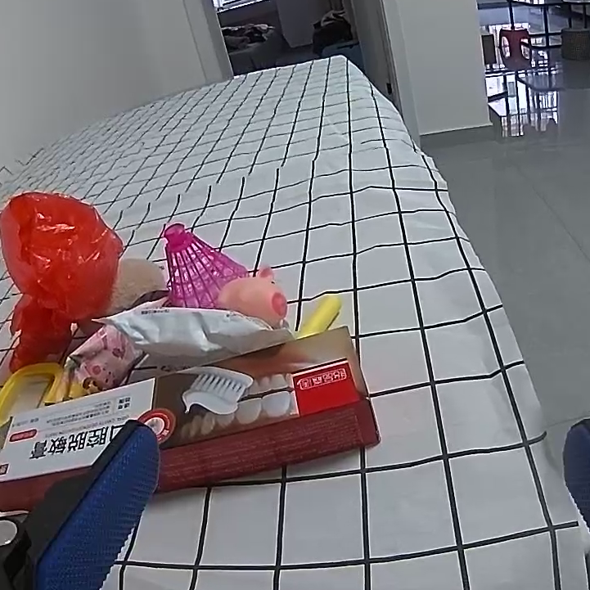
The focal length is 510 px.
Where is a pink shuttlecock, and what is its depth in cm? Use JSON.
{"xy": [194, 263], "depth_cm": 32.9}
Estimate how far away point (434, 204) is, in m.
0.42
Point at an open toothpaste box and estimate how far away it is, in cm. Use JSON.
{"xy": [187, 428], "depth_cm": 21.6}
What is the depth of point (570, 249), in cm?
155.2
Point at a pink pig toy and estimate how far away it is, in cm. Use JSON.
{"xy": [261, 296], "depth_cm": 30.8}
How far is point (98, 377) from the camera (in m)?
0.29
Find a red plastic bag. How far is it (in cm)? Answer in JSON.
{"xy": [56, 258], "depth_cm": 26.9}
